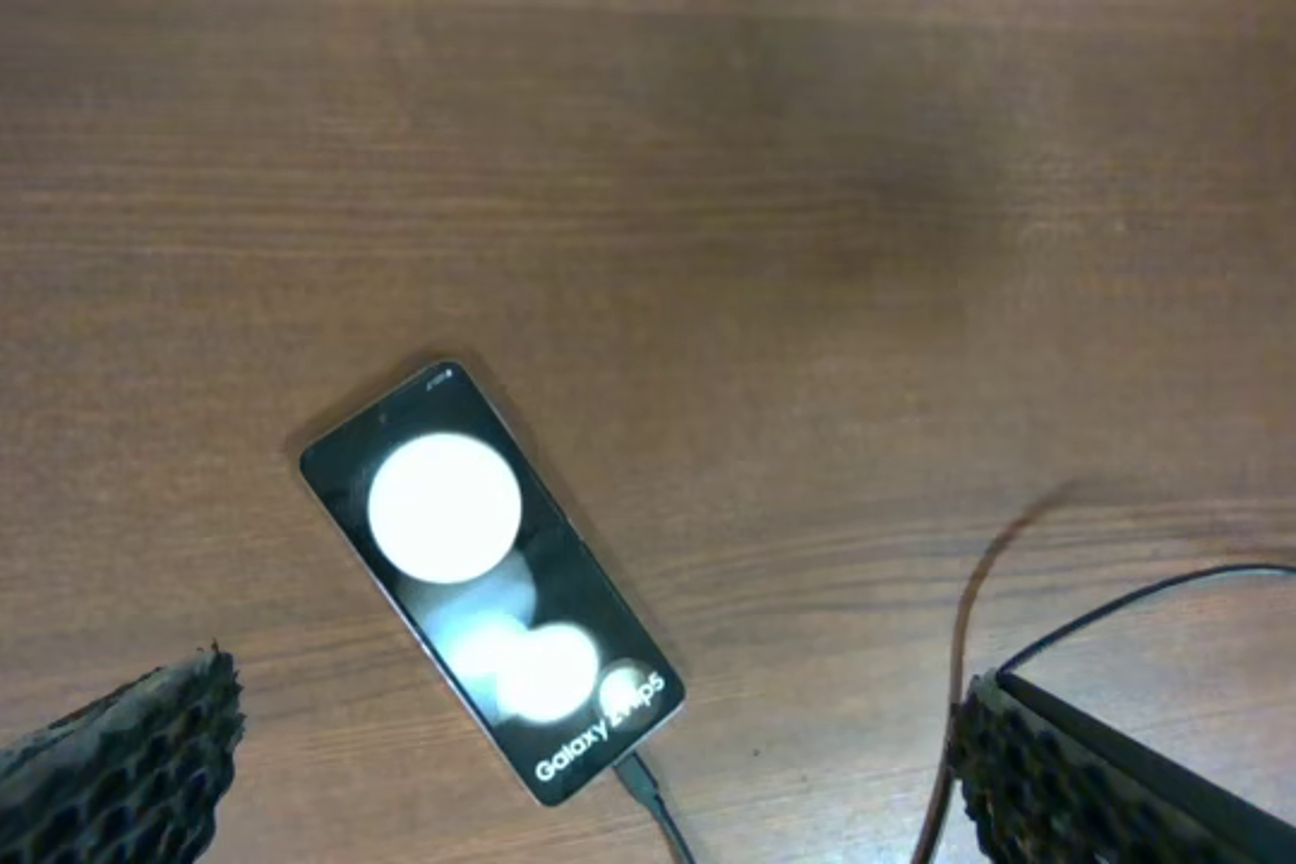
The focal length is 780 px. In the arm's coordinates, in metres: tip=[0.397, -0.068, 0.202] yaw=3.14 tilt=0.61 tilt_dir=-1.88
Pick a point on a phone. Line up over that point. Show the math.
Phone: pixel (486, 577)
Where the gripper would land: (497, 588)
Error right in the image ≈ -0.005 m
Error up in the image ≈ 0.004 m
Image right, in the arm's axes = (cos(yaw), sin(yaw)) = (cos(3.14), sin(3.14)) = (-1.000, 0.002)
Image up, in the arm's axes = (-sin(yaw), cos(yaw)) = (-0.002, -1.000)
Move = error right × image right + error up × image up = -0.005 × (-1.000, 0.002) + 0.004 × (-0.002, -1.000) = (0.005, -0.004) m
Goal = tip + move = (0.397, -0.068) + (0.005, -0.004) = (0.402, -0.072) m
Length of the move = √(0.005² + (-0.004)²) = 0.006 m
Lined up to begin with (within 0.02 m)? 0.006 < 0.02, so yes
